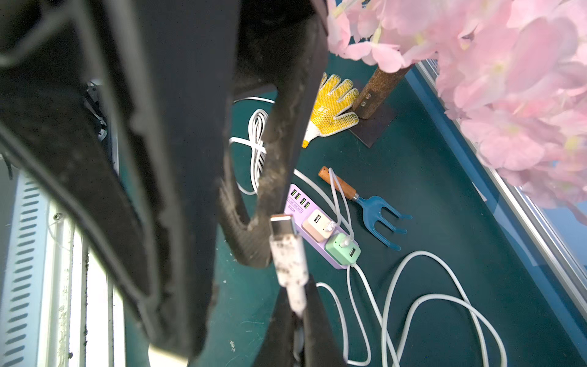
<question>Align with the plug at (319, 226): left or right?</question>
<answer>From what I can see, right.</answer>
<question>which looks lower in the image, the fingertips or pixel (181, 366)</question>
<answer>Pixel (181, 366) is lower in the image.</answer>
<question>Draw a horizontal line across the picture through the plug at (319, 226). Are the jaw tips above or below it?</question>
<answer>In the picture, the jaw tips are below the plug at (319, 226).</answer>
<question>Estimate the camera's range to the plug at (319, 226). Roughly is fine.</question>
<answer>About 35 cm from the camera.</answer>
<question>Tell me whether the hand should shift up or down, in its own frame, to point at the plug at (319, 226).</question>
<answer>You'd move down.</answer>
